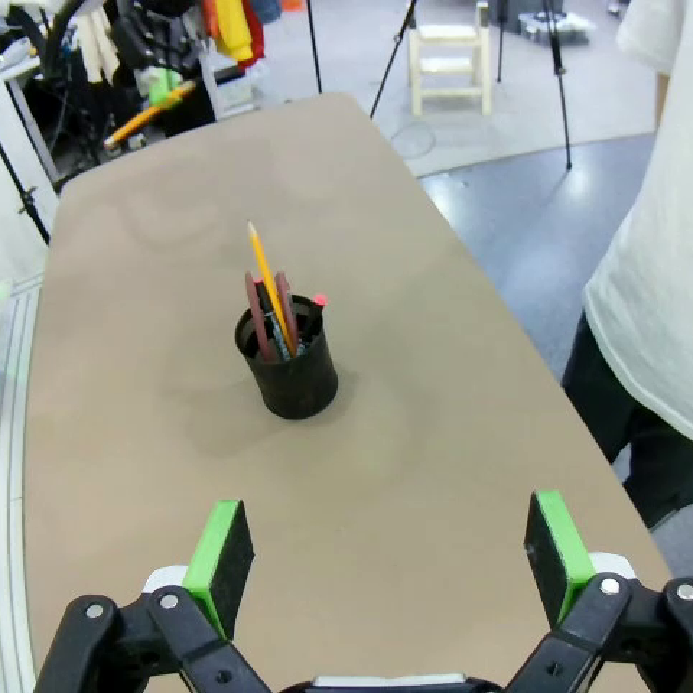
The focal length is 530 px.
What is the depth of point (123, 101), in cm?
251.8
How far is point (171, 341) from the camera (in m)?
0.604
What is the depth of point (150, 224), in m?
0.749
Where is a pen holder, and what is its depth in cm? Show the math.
Pixel: (298, 389)
Endpoints: (251, 372), (327, 347)
Size in pixels = sqrt((327 - 251)**2 + (372 - 347)**2) = 80 px
Physical size ~ 7.3 cm
Depth = focal length * physical size / size in pixels = 530 * 7.3 / 80 = 48.4 cm
